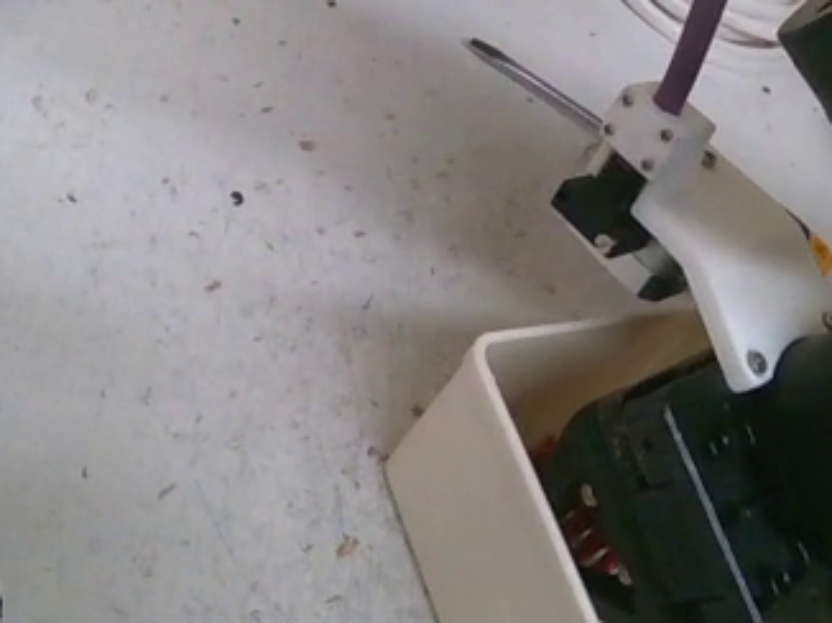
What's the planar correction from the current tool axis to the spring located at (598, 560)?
The gripper should go 42 millimetres right and 120 millimetres down.
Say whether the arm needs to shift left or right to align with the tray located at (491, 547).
From what I can see, right.
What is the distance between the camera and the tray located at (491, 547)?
Approximately 262 millimetres.
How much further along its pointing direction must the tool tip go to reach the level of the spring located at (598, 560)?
Something like 126 millimetres.
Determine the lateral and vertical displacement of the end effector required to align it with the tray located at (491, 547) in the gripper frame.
In the gripper's frame, pointing the fingers straight at the tray located at (491, 547) calls for a shift of 14 millimetres right and 118 millimetres down.
